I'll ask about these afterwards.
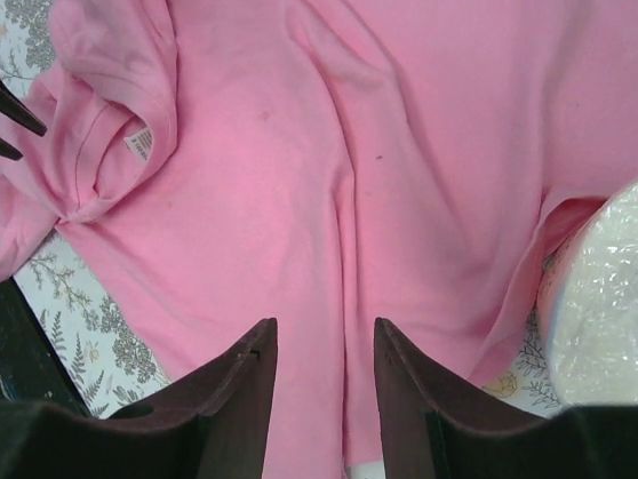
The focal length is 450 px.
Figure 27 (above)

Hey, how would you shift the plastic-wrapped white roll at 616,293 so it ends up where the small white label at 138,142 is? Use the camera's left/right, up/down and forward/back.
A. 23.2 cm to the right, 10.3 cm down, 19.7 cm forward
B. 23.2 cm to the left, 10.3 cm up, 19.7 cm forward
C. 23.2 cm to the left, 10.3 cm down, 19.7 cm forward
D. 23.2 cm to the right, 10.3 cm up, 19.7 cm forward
B. 23.2 cm to the left, 10.3 cm up, 19.7 cm forward
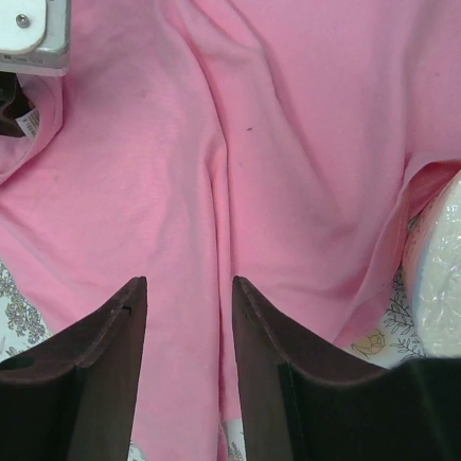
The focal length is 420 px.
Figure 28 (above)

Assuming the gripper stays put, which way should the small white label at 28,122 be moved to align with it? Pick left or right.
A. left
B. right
B. right
